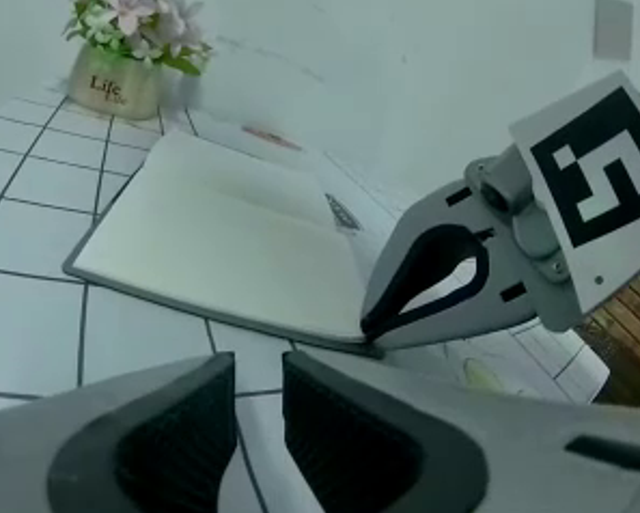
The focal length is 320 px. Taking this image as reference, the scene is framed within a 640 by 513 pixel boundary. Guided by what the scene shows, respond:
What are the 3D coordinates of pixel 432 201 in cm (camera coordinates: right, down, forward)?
(7.4, -3.4, 21.2)

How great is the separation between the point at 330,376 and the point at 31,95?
17.70 inches

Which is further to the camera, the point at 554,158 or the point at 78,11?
the point at 78,11

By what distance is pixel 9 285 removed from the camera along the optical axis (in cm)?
12.1

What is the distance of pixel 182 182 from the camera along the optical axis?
0.282m

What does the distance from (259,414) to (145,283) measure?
0.322 ft

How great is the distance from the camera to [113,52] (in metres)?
0.282

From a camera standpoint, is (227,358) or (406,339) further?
(406,339)

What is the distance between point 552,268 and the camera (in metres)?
0.155

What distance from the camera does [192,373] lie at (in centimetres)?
9.0

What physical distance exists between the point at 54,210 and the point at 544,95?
1.337m

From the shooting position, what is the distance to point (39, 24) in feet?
1.004

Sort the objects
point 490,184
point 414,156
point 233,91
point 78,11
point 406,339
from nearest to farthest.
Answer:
point 490,184, point 406,339, point 78,11, point 233,91, point 414,156

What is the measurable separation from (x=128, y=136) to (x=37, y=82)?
193 millimetres

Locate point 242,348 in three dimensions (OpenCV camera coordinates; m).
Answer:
(-0.042, 0.053, 0.182)

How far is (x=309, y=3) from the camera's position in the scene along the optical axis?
0.487m

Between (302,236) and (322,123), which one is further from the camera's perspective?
(322,123)

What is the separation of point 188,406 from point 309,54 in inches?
24.98

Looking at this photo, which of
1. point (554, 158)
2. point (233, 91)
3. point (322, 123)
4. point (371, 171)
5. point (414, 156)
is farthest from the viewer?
point (414, 156)

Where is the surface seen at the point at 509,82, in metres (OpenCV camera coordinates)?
(0.586, -0.484, 0.845)

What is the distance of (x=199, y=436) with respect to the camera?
0.271 feet

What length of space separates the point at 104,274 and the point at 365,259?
0.257 m

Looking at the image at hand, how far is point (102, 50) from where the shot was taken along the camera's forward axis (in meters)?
0.278
